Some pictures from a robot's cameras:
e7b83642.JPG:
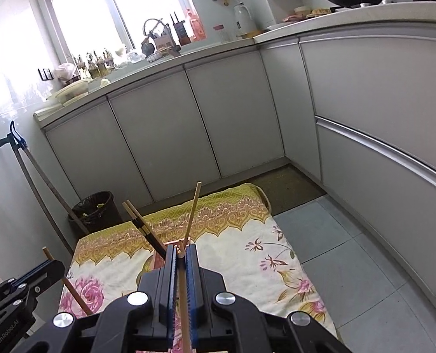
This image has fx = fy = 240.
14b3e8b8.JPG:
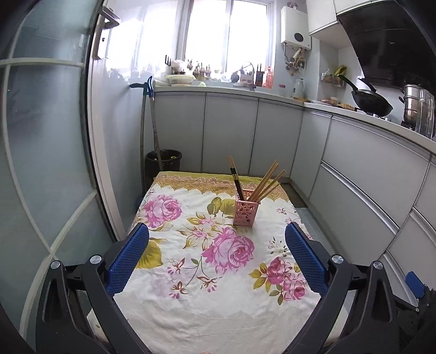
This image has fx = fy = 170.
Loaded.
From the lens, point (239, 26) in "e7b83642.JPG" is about 1440 millimetres away.
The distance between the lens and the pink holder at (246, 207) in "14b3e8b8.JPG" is 510 millimetres.
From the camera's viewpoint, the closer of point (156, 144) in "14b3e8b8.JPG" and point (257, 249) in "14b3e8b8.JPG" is point (257, 249) in "14b3e8b8.JPG".
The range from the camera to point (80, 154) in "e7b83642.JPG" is 1106 millimetres.
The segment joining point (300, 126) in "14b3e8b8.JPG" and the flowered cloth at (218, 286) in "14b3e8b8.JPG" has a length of 1344 millimetres.
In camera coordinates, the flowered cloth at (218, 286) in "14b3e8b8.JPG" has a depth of 337 millimetres.
